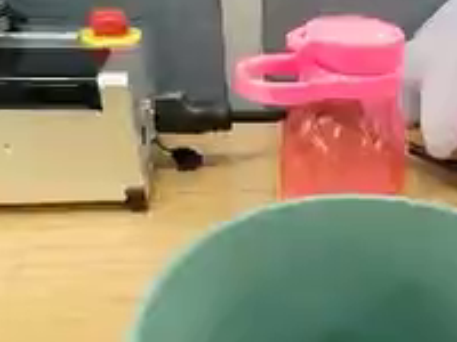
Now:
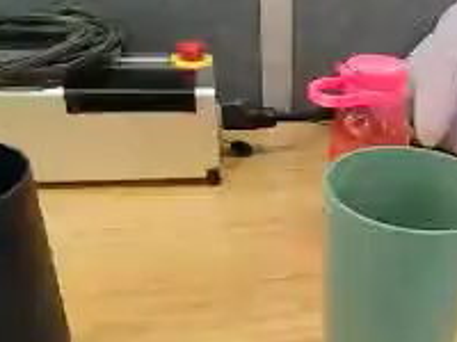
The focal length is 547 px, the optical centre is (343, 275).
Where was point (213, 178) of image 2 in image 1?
[136, 203]
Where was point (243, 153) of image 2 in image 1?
[187, 166]
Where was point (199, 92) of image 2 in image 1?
[107, 80]
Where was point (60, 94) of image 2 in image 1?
out of view
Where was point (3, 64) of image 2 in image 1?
out of view
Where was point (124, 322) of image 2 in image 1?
out of view
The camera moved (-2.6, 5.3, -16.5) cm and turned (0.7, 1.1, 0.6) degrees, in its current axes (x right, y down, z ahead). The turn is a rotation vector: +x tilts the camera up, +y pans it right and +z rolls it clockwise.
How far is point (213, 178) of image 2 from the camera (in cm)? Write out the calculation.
Match in image 1: (136, 203)
Lens distortion: small
Without the rotation = (136, 203) rotated by (-0.7, -1.1, -0.6) degrees = (124, 212)
Disparity in x = 124 - 213 = -89 px
Pixels from centre = 124 - 343 = -219 px
Depth = (focal length × move right - pixels from centre × move ahead) / disparity = (547 × (-2.6) - (-219) × (-16.5)) / (-89) = (-1422.2 - 3613.5) / (-89) = -5035.7 / (-89) = 56.6 cm
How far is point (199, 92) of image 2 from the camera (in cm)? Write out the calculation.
Match in image 1: (107, 80)
Lens distortion: small
Without the rotation = (107, 80) rotated by (-0.7, -1.1, -0.6) degrees = (93, 88)
Disparity in x = 93 - 199 = -106 px
Pixels from centre = 93 - 343 = -250 px
Depth = (focal length × move right - pixels from centre × move ahead) / disparity = (547 × (-2.6) - (-250) × (-16.5)) / (-106) = (-1422.2 - 4125) / (-106) = -5547.2 / (-106) = 52.3 cm
